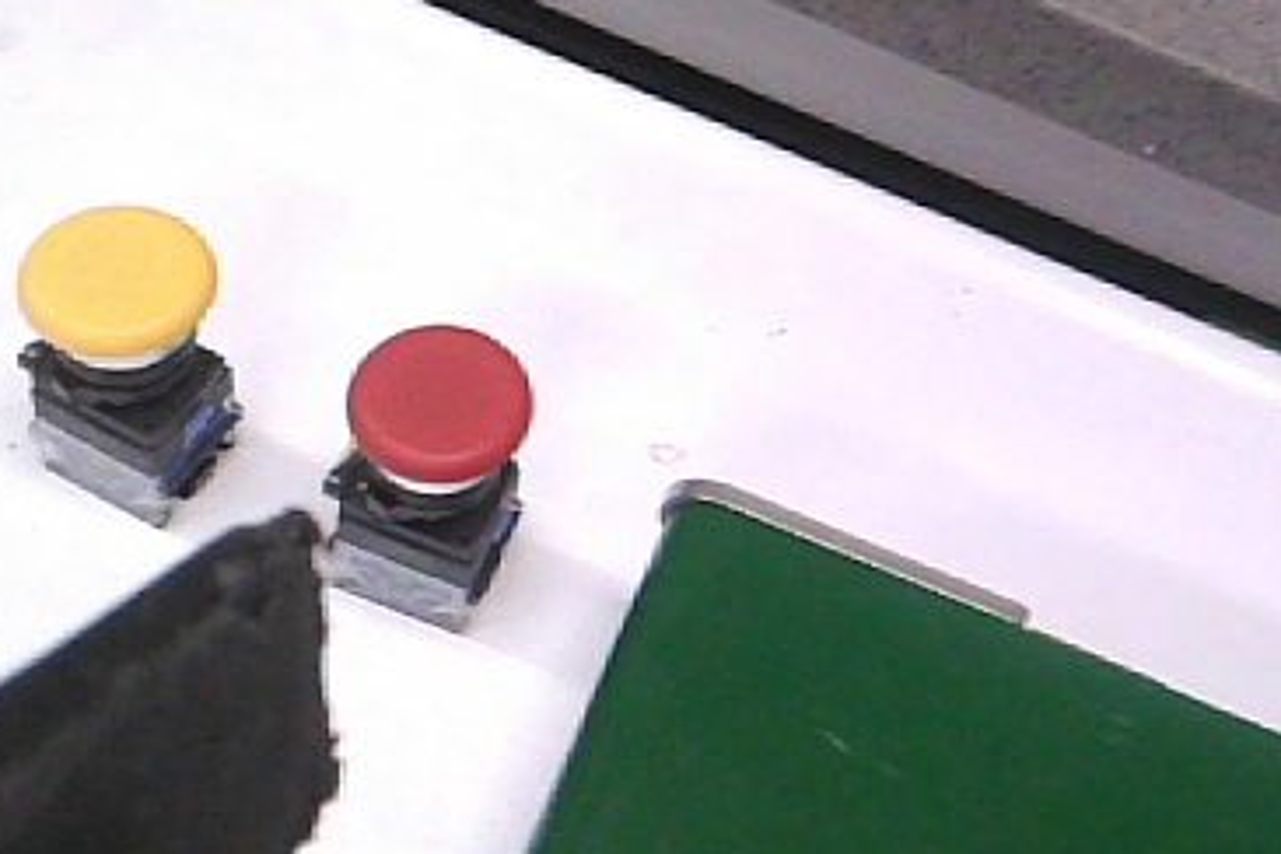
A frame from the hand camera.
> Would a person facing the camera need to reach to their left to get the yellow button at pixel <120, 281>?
no
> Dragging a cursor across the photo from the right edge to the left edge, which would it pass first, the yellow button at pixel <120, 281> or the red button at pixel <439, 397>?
the red button
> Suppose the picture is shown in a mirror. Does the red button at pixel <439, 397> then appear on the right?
yes
